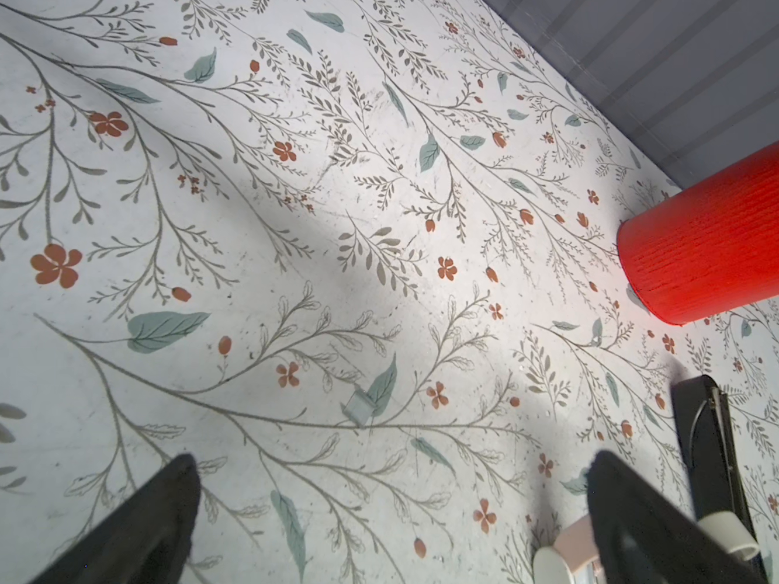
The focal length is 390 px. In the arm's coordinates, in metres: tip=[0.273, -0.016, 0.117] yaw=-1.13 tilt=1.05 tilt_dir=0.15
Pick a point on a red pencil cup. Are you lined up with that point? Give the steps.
Red pencil cup: pixel (775, 226)
Going straight down, the gripper lands at: (284, 484)
Gap right in the image ~ 0.300 m
Gap up in the image ~ 0.145 m
Image right, in the arm's axes = (cos(yaw), sin(yaw)) = (cos(-1.13), sin(-1.13)) = (0.427, -0.904)
Image up, in the arm's axes = (-sin(yaw), cos(yaw)) = (0.904, 0.427)
Move = gap right * image right + gap up * image up = 0.300 * (0.427, -0.904) + 0.145 * (0.904, 0.427) = (0.259, -0.209) m
New position = tip + move = (0.273, -0.016) + (0.259, -0.209) = (0.532, -0.225) m
Distance to move = sqrt(0.259**2 + (-0.209)**2) = 0.333 m
Lined up (within 0.02 m)? 0.333 >= 0.02, so no
